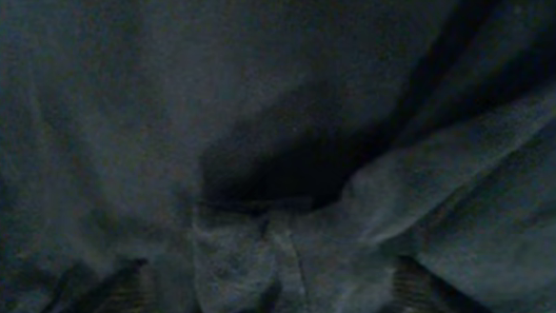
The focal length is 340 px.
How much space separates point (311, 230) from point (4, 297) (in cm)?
14.6

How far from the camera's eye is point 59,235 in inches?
5.56

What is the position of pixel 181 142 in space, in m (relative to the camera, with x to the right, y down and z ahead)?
(-0.033, -0.005, 0.115)

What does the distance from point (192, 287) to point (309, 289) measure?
4.7cm

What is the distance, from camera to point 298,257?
0.115 metres

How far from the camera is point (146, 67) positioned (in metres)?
0.110

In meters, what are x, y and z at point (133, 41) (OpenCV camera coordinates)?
(-0.046, -0.037, 0.109)

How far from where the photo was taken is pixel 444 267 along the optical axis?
108 mm

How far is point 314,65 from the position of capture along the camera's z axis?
9.8 cm

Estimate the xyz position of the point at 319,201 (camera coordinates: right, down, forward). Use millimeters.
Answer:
(13, 15, 111)

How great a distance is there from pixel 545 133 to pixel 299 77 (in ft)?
0.227

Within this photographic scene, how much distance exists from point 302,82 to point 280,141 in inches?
0.76

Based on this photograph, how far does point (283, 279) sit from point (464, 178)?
6.8 cm

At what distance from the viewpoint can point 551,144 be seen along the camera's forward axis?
92mm

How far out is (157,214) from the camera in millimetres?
126

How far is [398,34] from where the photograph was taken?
9.1 centimetres

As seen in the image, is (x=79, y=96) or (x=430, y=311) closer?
(x=430, y=311)

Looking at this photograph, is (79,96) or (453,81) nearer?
(453,81)

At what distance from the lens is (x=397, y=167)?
0.101 metres

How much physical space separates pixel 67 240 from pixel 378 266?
0.407ft

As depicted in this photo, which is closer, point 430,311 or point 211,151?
point 430,311
